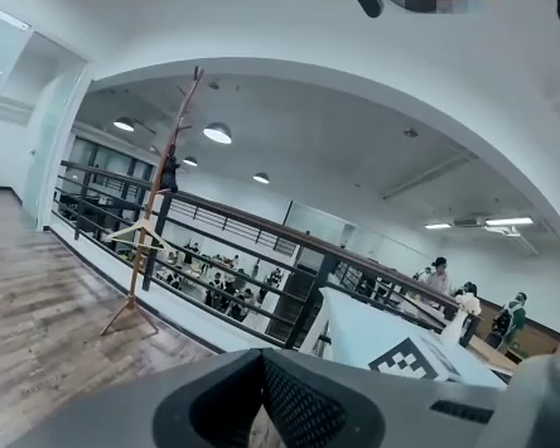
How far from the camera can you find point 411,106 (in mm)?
1172

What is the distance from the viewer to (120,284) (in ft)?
4.052

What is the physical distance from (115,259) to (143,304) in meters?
0.740

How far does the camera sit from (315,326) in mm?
954

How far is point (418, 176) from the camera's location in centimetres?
428.2

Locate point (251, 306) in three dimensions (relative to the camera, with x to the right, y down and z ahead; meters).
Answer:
(-0.188, 0.556, 1.204)

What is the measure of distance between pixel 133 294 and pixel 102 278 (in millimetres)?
756

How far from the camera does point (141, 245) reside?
927 millimetres

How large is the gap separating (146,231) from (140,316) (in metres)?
0.695

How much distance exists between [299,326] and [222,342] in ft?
1.843

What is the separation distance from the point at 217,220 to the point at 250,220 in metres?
6.568

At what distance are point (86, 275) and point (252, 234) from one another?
243.77 inches

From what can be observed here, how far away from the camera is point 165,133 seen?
481.7cm

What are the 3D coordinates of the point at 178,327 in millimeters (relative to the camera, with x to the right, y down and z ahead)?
(-731, 736, 1128)

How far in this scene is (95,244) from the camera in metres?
1.565

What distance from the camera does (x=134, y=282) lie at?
3.119ft

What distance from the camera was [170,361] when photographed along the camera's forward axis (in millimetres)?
836

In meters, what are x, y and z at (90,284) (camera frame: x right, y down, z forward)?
(-1.591, 0.448, 1.096)
